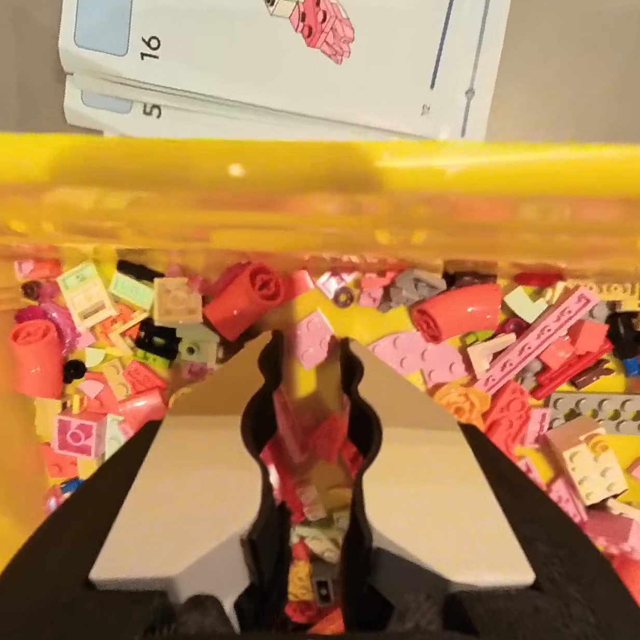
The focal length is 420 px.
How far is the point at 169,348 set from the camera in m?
0.154

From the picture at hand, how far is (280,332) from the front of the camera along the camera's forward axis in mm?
141

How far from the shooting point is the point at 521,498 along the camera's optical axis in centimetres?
7.3

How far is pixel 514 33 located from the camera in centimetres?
14.6

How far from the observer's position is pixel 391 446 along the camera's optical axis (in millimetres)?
86

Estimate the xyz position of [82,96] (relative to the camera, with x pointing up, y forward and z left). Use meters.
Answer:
(0.072, 0.151, 0.079)

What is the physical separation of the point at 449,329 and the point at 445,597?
92 millimetres

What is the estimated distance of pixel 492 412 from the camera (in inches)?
5.84

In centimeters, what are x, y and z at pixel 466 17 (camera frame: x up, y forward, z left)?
(9.1, 14.6, -4.5)

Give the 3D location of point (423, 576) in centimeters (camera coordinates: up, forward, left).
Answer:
(-4.0, 6.0, -1.6)

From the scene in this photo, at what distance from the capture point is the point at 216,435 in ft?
0.288

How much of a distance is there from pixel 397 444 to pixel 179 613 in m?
0.051

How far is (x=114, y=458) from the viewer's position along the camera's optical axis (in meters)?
0.081

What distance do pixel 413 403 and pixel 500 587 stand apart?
47 mm

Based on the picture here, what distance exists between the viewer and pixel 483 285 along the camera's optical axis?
0.460 ft

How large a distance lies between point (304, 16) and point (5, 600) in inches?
6.57
